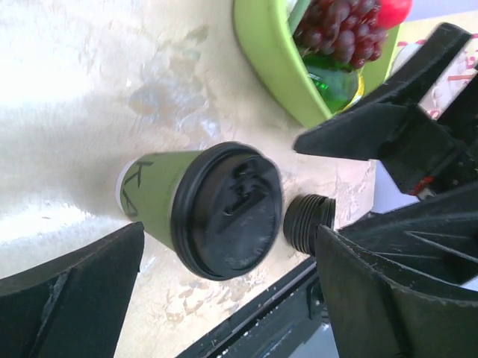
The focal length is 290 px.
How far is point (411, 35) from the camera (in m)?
0.49
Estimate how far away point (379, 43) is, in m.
0.37
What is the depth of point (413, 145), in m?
0.20
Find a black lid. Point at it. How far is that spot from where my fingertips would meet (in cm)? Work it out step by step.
Where the fingertips would meet: at (227, 229), depth ≈ 14.8 cm
Black lid: at (231, 210), depth ≈ 17.4 cm
Ahead = object depth − fingertip depth = 17.4 − 14.8 = 2.6 cm
Right of the fingertips ≈ 0.1 cm
Down from the fingertips ≈ -0.7 cm
Distance = √(ahead² + right² + down²) = √(2.6² + 0.1² + (-0.7)²) = 2.7 cm
